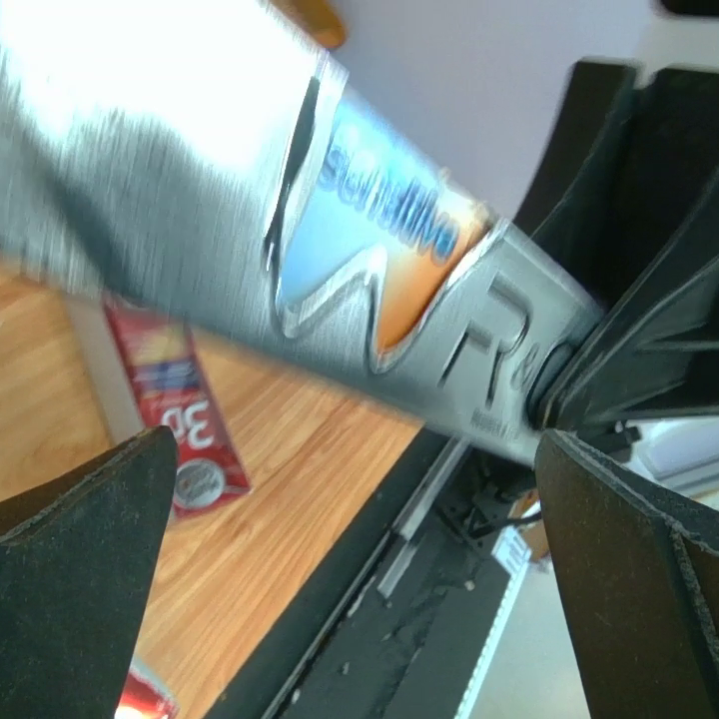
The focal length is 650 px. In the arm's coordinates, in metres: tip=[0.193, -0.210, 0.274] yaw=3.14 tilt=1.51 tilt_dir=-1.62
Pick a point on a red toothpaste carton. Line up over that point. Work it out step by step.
Red toothpaste carton: at (152, 338)
Where the gripper would land: (21, 643)
Gap right in the image ≈ 0.016 m
Gap up in the image ≈ 0.173 m
Image right, in the arm's axes = (cos(yaw), sin(yaw)) = (cos(3.14), sin(3.14)) = (-1.000, 0.002)
Image up, in the arm's axes = (-sin(yaw), cos(yaw)) = (-0.002, -1.000)
Move = gap right × image right + gap up × image up = 0.016 × (-1.000, 0.002) + 0.173 × (-0.002, -1.000) = (-0.016, -0.173) m
Target = tip + move = (0.193, -0.210) + (-0.016, -0.173) = (0.177, -0.383) m
Length of the move = √((-0.016)² + (-0.173)²) = 0.174 m
Lined up already (within 0.02 m)? 0.174 ≥ 0.02, so no
